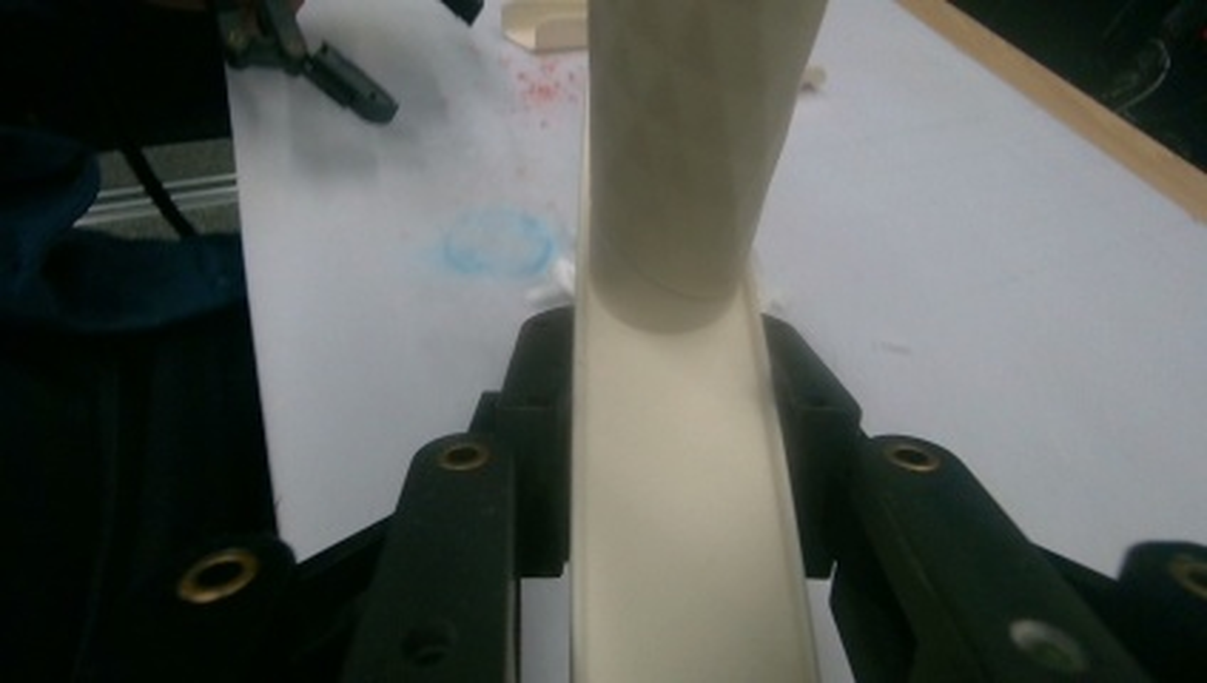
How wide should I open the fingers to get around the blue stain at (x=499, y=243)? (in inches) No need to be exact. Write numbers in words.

two inches

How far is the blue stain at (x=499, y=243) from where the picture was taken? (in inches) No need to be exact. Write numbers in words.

eleven inches

